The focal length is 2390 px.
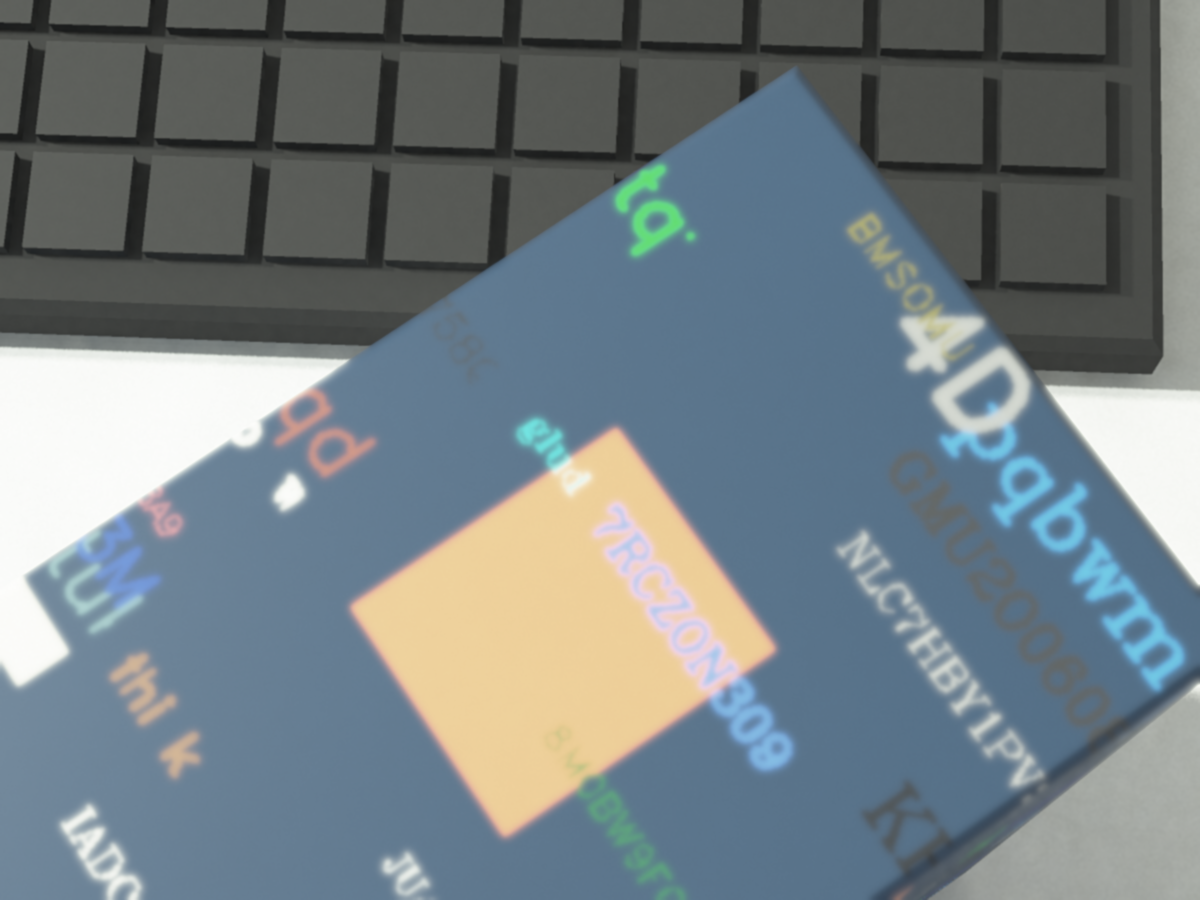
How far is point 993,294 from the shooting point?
36.8cm

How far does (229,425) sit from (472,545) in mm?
213

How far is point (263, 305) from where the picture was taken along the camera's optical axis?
1.223 ft

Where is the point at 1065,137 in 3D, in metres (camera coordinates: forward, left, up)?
(0.371, -0.072, 0.049)

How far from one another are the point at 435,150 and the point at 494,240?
0.017 meters

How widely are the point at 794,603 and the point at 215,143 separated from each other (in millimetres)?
226

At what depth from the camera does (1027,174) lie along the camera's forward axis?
373 millimetres

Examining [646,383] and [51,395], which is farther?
[51,395]

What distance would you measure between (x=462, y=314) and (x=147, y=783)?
42 mm

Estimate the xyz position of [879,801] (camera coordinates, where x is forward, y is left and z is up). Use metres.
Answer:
(0.170, -0.020, -0.025)

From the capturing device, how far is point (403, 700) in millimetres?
174

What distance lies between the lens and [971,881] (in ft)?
1.179

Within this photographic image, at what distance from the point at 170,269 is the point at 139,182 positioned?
0.016 meters

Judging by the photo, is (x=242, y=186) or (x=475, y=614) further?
(x=242, y=186)

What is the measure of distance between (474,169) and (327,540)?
0.667 ft

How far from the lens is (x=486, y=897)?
0.170 metres

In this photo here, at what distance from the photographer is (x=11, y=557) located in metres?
0.379

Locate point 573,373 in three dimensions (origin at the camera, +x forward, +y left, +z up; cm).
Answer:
(17.9, 0.2, 0.6)

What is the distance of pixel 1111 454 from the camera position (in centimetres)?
37.5

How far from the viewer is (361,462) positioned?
0.178 m
